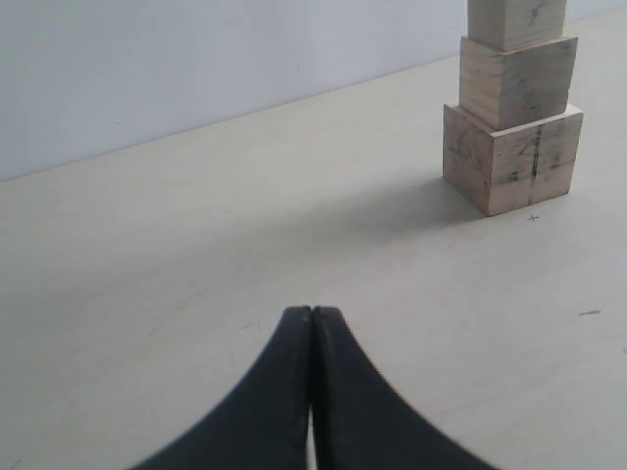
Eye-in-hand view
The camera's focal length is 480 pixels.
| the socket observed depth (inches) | No socket visible. |
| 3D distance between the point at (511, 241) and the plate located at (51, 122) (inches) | Not in view. |
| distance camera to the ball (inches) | No ball in this image. |
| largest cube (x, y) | (514, 161) |
